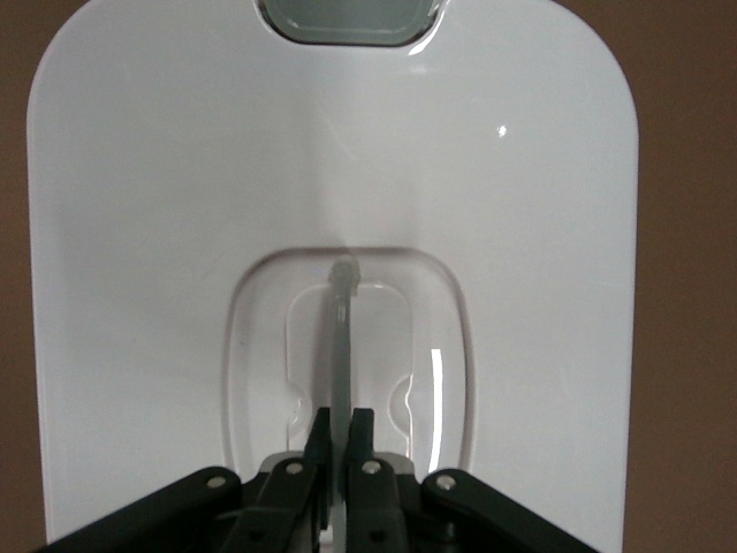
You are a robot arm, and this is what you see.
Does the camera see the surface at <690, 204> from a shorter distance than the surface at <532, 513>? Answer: no
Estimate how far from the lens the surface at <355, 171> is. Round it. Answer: 0.17 m
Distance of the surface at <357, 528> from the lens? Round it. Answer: 0.09 m
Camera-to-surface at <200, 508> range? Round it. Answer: 0.10 m
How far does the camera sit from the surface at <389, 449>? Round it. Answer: 0.18 m
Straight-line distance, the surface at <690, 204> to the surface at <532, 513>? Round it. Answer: 0.39 m
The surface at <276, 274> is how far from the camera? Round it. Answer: 0.17 m
